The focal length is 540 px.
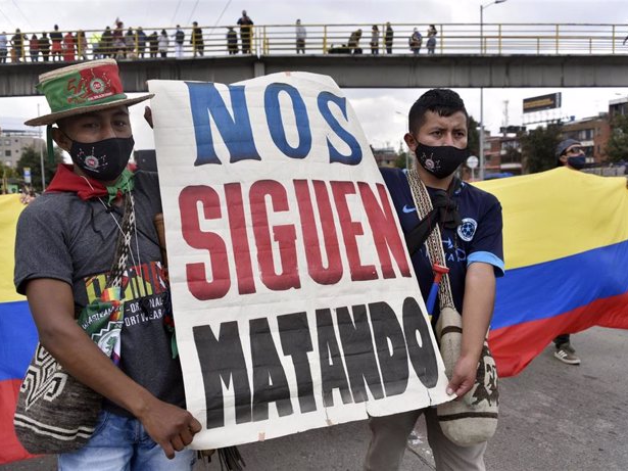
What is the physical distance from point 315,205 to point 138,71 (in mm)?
21927

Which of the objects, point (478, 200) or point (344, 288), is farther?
point (478, 200)

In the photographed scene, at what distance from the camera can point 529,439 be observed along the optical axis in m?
3.59

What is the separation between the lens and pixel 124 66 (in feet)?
69.6

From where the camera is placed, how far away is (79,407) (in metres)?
1.53

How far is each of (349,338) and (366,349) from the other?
0.07 m

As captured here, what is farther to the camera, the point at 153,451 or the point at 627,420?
the point at 627,420

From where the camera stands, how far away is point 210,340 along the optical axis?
1.61 m

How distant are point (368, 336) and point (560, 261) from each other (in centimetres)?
358

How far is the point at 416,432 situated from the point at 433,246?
2.21 meters

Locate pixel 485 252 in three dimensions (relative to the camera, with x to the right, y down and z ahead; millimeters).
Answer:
(660, 67, 2059)

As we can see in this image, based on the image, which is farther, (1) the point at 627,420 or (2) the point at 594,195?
(2) the point at 594,195

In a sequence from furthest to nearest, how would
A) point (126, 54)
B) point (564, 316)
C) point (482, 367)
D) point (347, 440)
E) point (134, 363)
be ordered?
point (126, 54), point (564, 316), point (347, 440), point (482, 367), point (134, 363)

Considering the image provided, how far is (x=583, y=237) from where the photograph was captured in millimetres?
4934

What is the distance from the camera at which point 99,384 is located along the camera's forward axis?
144 cm

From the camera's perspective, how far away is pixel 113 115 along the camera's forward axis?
168cm

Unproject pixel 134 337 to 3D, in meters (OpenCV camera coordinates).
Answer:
(-0.53, 0.30, 1.59)

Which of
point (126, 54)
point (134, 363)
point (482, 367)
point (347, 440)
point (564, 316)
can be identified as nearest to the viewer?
point (134, 363)

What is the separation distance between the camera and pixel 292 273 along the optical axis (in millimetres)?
1767

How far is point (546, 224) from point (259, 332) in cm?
395

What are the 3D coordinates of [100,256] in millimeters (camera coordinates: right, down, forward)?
(-627, 63, 1574)

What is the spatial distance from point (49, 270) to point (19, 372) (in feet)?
7.73

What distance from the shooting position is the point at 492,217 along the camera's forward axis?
214cm
